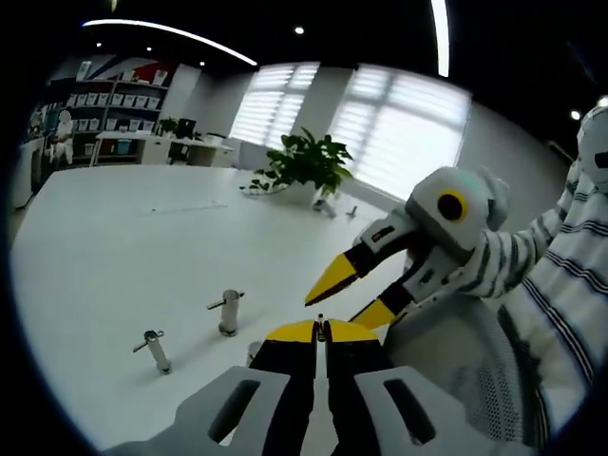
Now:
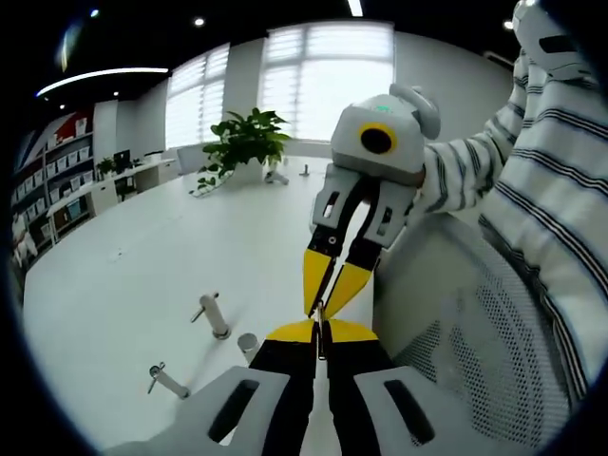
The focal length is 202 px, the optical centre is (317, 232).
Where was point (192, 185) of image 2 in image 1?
[244, 182]
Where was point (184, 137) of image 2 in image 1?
[249, 133]
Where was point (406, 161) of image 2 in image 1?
[464, 236]
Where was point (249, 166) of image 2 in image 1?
[304, 187]
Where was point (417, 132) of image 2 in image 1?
[484, 216]
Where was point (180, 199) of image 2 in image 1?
[228, 189]
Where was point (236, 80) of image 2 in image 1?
[315, 100]
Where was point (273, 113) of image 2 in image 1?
[343, 146]
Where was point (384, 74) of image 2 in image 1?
[451, 142]
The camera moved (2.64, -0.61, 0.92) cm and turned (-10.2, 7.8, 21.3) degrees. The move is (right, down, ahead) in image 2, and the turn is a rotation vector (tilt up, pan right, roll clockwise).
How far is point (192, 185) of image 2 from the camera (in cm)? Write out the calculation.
Match in image 1: (244, 182)
Lens distortion: too large to triangulate
Estimated depth ~ 86.7 cm
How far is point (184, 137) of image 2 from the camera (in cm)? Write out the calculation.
Match in image 1: (249, 133)
Lens distortion: too large to triangulate
Estimated depth ~ 285.3 cm
